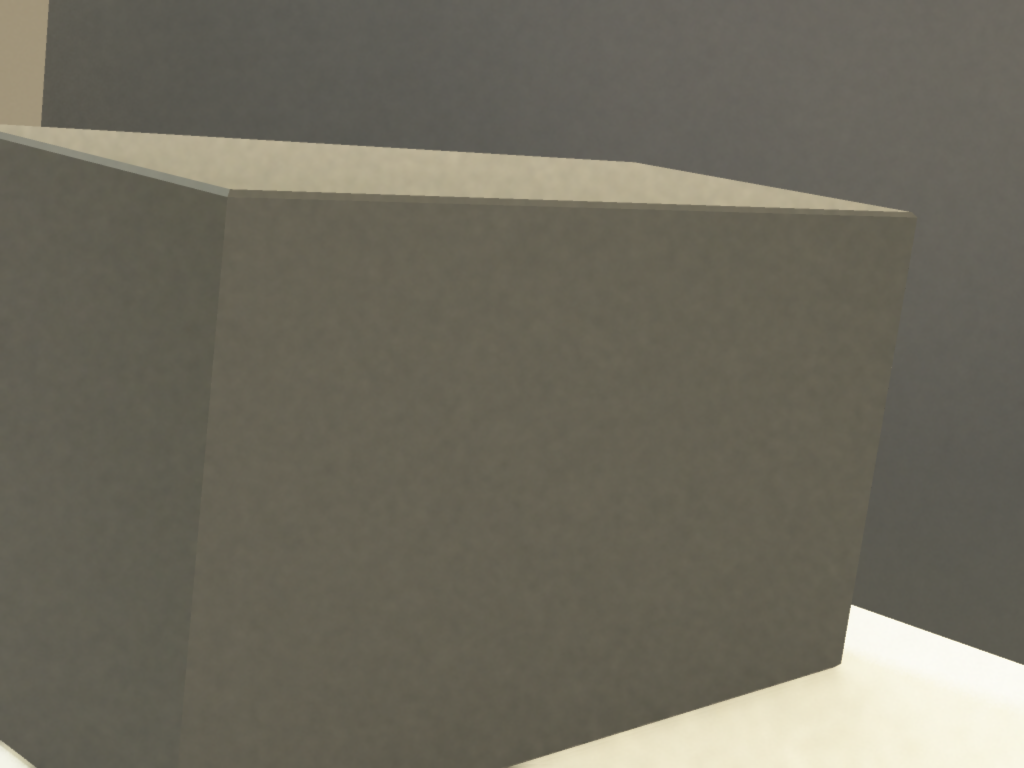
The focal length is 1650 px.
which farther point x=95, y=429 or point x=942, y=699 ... Point x=942, y=699
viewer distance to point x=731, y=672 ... 28 cm
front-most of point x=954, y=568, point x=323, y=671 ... Point x=323, y=671
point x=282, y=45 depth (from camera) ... 69 cm
